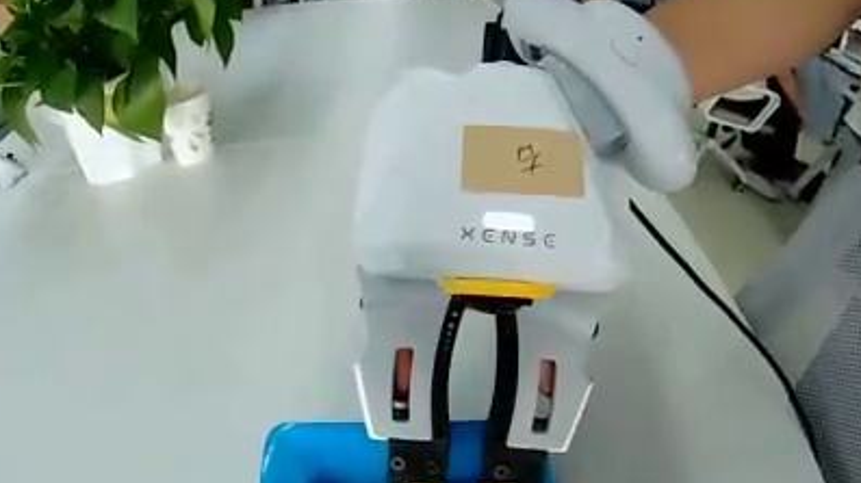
1. I'd like the real length of the tan label, please. I need it in centimeters. Just the number.
2.5
